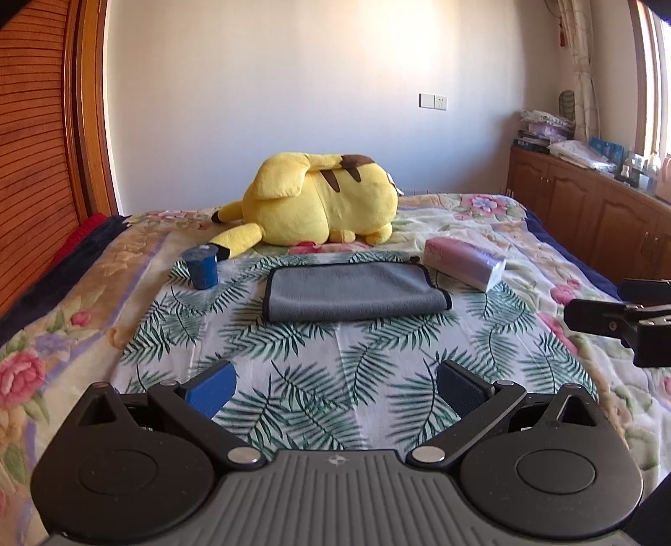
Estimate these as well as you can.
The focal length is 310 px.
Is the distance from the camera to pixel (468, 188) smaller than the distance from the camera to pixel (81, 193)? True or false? False.
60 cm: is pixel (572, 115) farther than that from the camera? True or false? True.
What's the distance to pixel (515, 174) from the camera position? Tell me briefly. That's 157 cm.
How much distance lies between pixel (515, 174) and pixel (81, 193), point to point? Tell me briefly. Best guess: 206 cm.
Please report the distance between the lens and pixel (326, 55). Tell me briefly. That's 123 cm.
